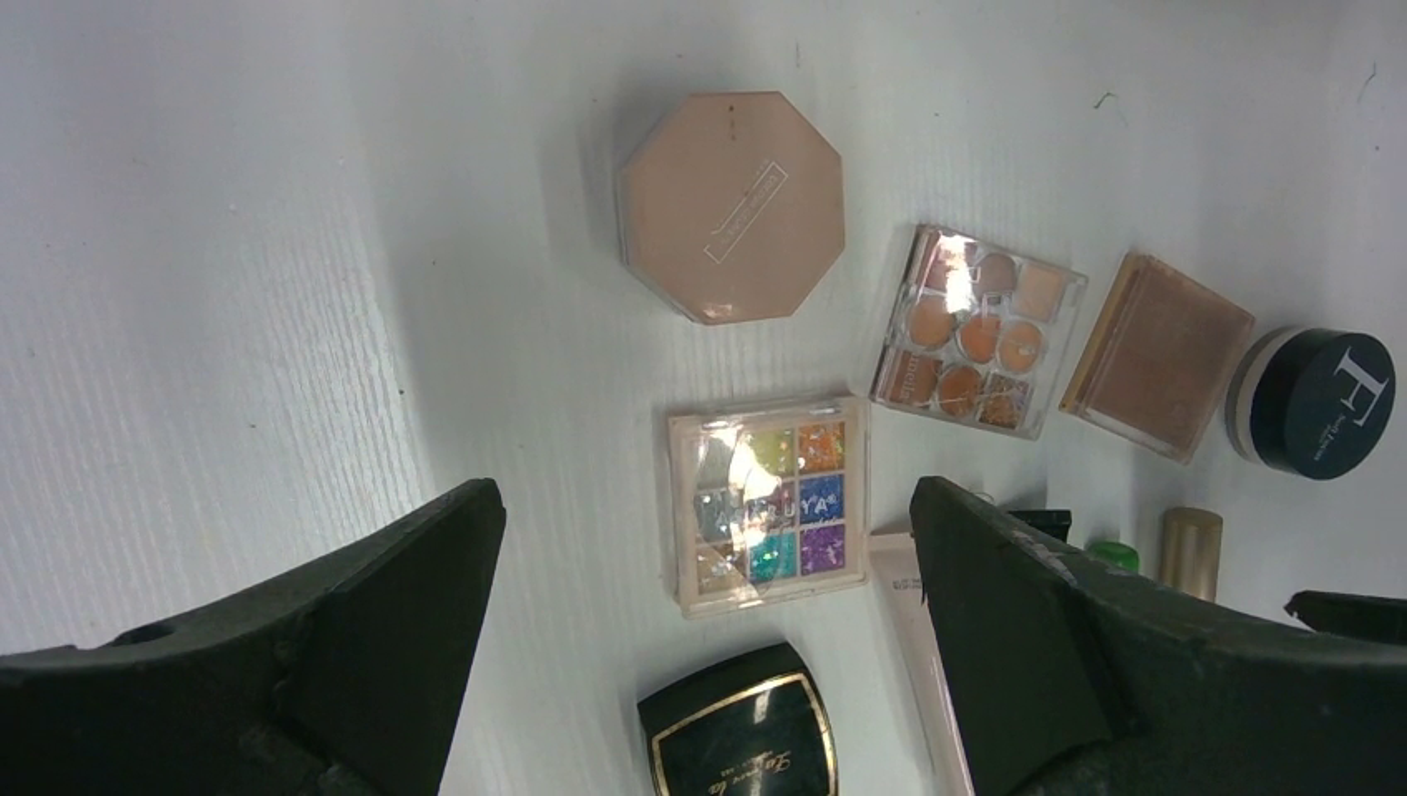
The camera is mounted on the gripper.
**Question:** If the fingers spread to 14 cm, is the glitter palette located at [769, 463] narrow enough for them?
**Answer:** yes

**Question:** Which direction in the image, down or up, should the glitter palette be moved toward the black square compact?
**Answer:** down

